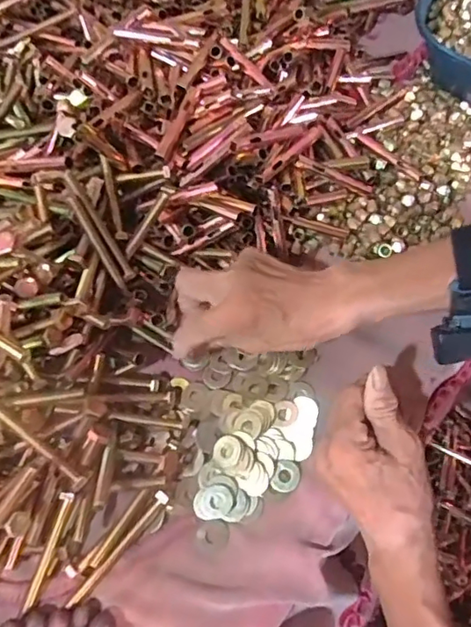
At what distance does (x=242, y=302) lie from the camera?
0.427 metres

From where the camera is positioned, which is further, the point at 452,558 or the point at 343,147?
the point at 452,558

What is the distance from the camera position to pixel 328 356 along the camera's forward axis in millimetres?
483

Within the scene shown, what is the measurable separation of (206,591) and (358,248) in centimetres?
32.2

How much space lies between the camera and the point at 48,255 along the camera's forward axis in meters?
0.484

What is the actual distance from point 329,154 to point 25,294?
30.5 centimetres

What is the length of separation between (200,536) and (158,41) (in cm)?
46.1

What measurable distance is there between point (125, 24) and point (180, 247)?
24.3 cm

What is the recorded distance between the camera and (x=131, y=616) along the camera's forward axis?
433 mm

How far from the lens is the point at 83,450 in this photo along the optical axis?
45.7 centimetres

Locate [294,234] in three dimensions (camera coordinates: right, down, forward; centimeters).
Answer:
(6.2, -7.8, 53.4)

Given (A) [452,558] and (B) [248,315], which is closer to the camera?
(B) [248,315]

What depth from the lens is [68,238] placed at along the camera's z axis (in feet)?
1.662

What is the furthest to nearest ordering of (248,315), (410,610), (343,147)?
(343,147) > (248,315) > (410,610)

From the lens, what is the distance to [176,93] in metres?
0.537

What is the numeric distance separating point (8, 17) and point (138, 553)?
63.6 cm

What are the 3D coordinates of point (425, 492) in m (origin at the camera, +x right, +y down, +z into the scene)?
(0.138, 0.127, 0.380)

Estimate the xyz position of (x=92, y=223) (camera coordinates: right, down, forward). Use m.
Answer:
(-0.115, -0.077, 0.486)

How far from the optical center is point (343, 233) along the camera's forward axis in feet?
1.743

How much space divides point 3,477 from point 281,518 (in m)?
0.215

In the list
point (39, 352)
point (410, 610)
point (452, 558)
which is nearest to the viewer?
point (410, 610)

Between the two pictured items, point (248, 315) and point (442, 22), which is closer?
point (248, 315)

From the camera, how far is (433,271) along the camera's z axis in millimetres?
414
